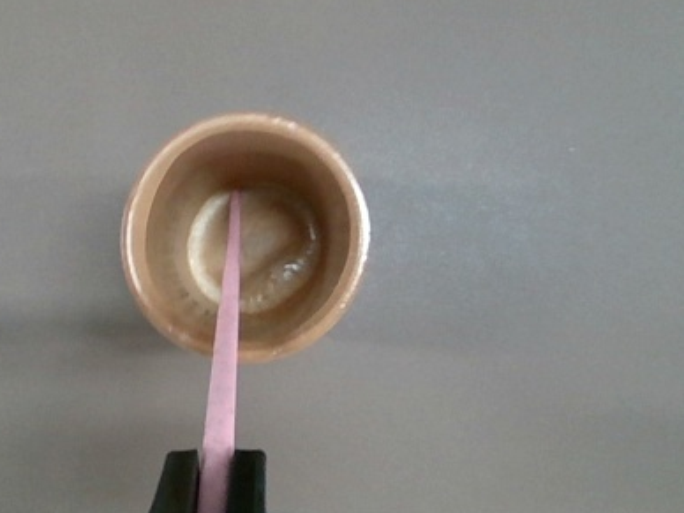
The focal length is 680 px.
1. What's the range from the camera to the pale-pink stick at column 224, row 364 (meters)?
0.182 meters
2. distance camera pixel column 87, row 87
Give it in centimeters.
33.2 centimeters
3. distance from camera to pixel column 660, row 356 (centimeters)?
36.4 centimeters
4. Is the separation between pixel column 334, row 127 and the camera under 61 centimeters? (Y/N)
Y
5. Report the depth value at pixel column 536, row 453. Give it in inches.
14.0 inches
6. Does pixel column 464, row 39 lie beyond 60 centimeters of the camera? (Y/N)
N
